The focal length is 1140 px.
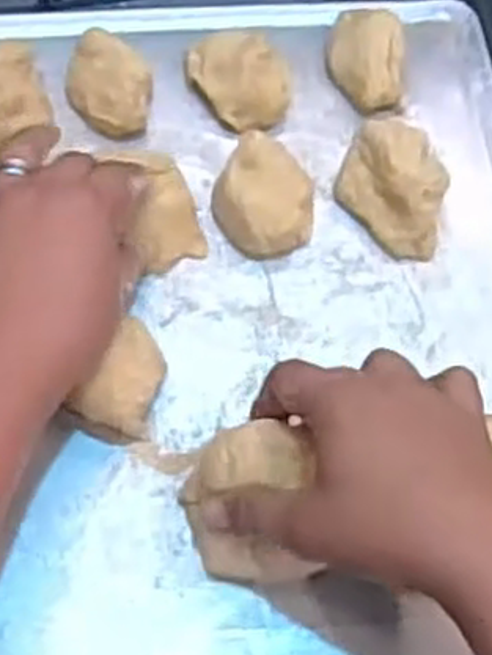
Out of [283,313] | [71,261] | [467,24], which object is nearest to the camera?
[71,261]

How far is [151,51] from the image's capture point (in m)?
0.614

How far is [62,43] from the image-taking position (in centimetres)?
60.5

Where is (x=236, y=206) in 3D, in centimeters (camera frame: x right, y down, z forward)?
(-0.5, -5.9, 55.5)

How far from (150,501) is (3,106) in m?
0.208

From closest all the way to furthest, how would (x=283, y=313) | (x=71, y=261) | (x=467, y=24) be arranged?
(x=71, y=261)
(x=283, y=313)
(x=467, y=24)

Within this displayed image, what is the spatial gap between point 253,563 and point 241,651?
37mm

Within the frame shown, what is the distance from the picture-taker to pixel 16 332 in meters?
0.450

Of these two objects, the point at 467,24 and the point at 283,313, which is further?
the point at 467,24

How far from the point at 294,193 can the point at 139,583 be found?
0.652 ft

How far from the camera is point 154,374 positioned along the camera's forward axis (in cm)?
51.7

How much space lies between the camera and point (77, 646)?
0.479 metres

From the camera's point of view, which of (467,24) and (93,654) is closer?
(93,654)

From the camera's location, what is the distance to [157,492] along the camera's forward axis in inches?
20.08

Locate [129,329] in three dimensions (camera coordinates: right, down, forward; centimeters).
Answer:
(-5.4, 0.1, 53.0)

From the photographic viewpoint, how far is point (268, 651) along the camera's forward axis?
0.483m

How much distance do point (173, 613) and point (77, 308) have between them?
137 millimetres

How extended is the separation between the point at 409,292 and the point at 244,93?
0.132 m

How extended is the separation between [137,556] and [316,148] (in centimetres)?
23.1

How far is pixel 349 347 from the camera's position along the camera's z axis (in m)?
0.547

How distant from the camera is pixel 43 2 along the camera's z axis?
0.978 meters

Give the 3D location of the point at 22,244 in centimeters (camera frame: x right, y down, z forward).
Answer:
(-9.1, -3.4, 46.6)
